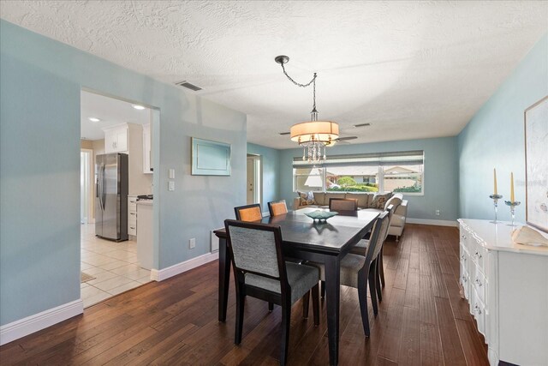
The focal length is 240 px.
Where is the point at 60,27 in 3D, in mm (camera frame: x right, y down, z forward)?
(-1617, -1173, 1842)

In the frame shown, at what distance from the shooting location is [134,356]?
161 centimetres

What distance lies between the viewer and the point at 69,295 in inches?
82.0

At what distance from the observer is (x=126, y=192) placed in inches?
186

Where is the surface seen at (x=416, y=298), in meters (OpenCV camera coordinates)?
(1.41, 1.14, 2.40)

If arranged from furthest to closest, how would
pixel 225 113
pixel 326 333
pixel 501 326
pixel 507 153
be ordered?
pixel 225 113, pixel 507 153, pixel 326 333, pixel 501 326

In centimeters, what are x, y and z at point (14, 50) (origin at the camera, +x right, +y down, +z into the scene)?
(-192, -98, 180)

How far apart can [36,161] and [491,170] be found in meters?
4.92

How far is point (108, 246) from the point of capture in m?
4.29

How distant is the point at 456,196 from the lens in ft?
20.3

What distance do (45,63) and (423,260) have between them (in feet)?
15.8

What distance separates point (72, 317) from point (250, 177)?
645cm

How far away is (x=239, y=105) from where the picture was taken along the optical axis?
3.69 meters

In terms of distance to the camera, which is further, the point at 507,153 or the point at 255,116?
the point at 255,116

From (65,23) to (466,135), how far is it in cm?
640

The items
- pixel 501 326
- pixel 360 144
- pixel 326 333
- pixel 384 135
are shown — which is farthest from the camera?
pixel 360 144

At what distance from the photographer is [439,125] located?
504cm

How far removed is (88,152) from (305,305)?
7030mm

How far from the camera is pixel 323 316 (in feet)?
6.89

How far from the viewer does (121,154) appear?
15.4 feet

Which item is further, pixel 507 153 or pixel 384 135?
pixel 384 135

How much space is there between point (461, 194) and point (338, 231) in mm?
5293
